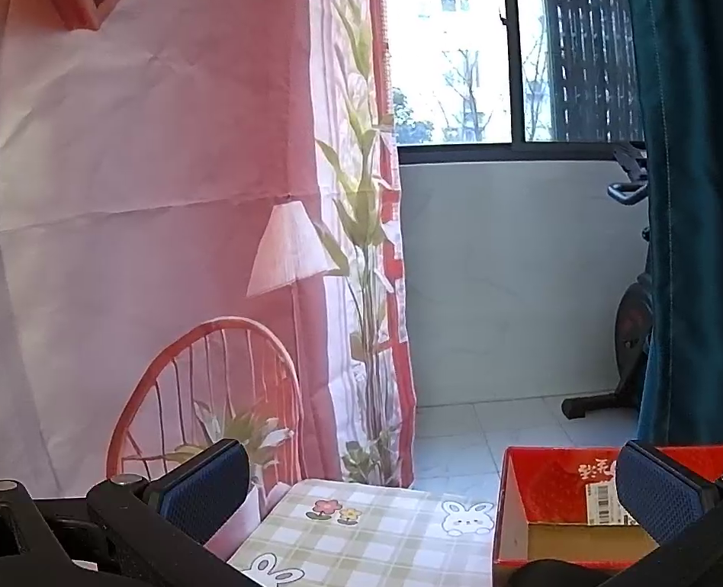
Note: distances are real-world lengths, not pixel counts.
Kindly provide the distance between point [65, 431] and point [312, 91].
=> It comes to 64.7cm.
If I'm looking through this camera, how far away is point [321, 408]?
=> Approximately 96.8cm.
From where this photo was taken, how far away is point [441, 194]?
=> Depth: 219.3cm.
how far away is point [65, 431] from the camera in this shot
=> It's 47.3cm away.
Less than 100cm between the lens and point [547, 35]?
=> No
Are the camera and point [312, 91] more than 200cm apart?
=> No
